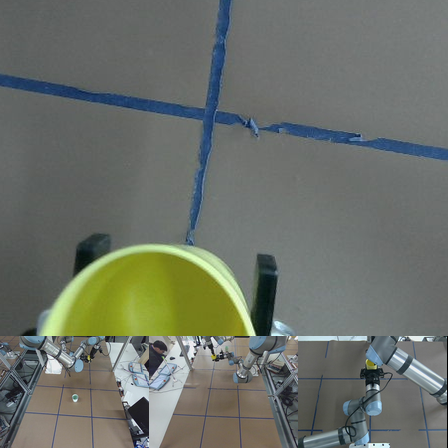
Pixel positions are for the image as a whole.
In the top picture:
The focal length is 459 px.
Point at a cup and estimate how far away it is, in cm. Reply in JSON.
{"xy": [149, 324], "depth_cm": 20.3}
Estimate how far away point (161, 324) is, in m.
0.20
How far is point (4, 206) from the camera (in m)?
0.40
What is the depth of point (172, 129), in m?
0.38
